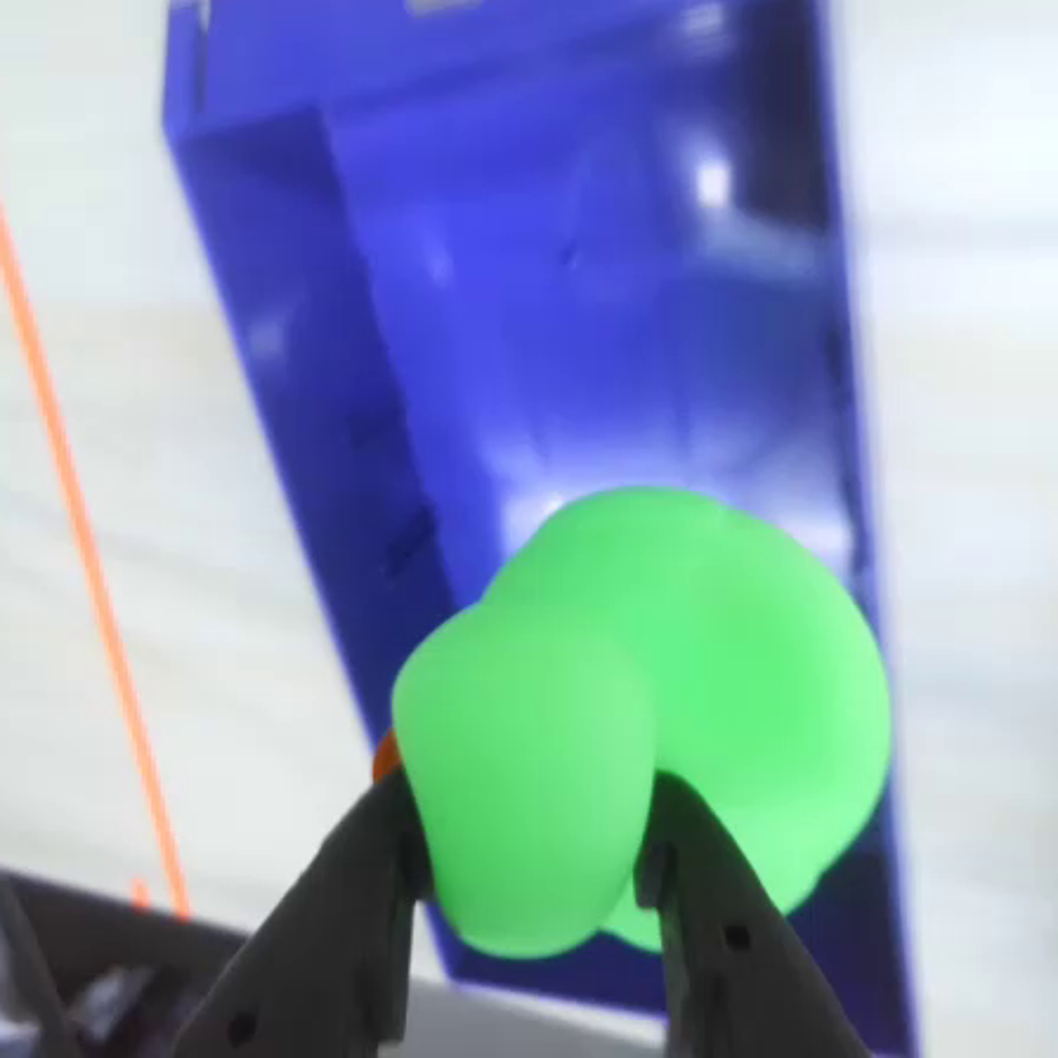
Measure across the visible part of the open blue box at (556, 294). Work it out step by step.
Physical size ≈ 12.1 cm
Edges: (246, 370), (838, 227)
Size in pixels = √((838 - 246)² + (370 - 227)²) = 609 px
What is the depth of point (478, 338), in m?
0.199
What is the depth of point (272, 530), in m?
0.249
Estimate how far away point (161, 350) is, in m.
0.241
